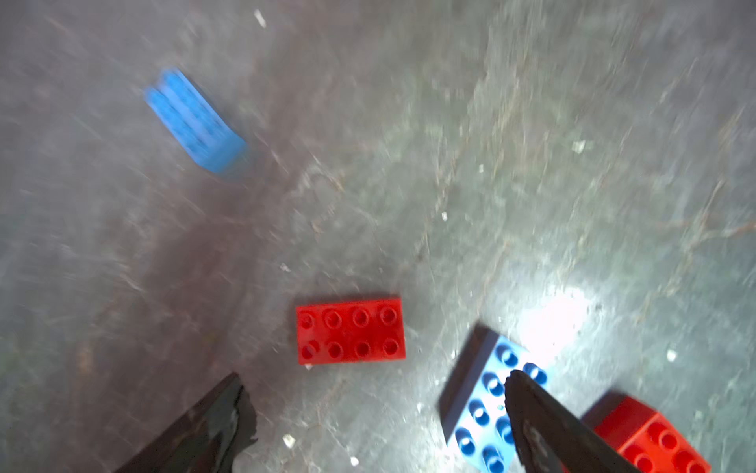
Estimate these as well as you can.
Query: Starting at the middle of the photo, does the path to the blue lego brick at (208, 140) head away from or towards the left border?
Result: Towards.
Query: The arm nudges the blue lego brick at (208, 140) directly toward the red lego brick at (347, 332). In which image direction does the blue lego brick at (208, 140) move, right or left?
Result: Right.
